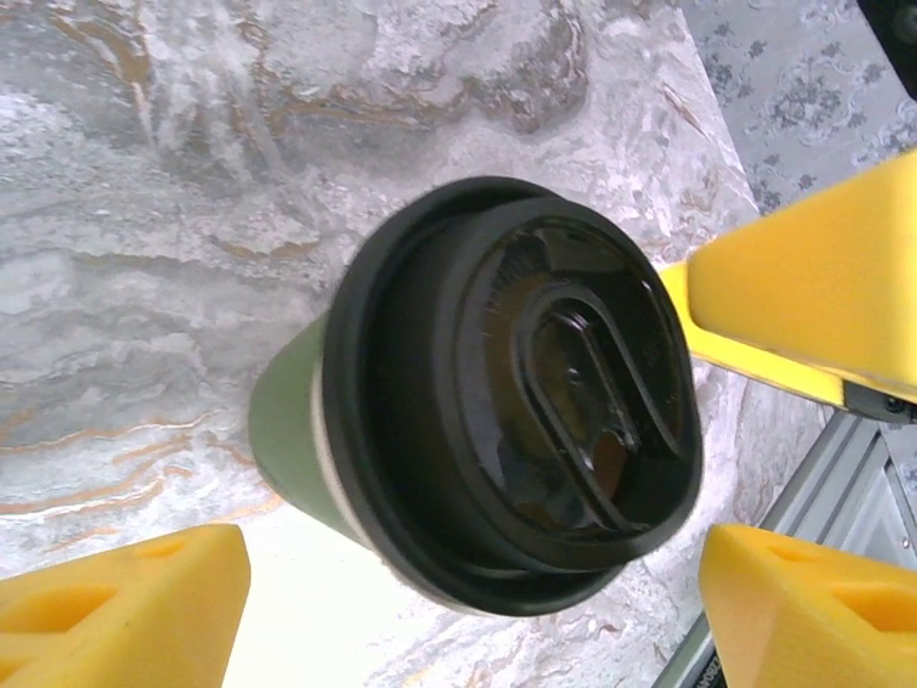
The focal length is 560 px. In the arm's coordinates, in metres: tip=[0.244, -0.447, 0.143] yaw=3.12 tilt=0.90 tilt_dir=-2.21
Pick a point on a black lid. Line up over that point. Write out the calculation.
Black lid: at (513, 426)
Going straight down, the gripper lands at: (451, 552)
Error right in the image ≈ 0.008 m
Error up in the image ≈ 0.022 m
Image right, in the arm's axes = (cos(yaw), sin(yaw)) = (cos(3.12), sin(3.12)) = (-1.000, 0.022)
Image up, in the arm's axes = (-sin(yaw), cos(yaw)) = (-0.022, -1.000)
Move = error right × image right + error up × image up = 0.008 × (-1.000, 0.022) + 0.022 × (-0.022, -1.000) = (-0.008, -0.022) m
Target = tip + move = (0.244, -0.447) + (-0.008, -0.022) = (0.236, -0.469) m
Distance to move = √((-0.008)² + (-0.022)²) = 0.023 m
Lined up to begin with (within 0.02 m)? 0.023 ≥ 0.02, so no
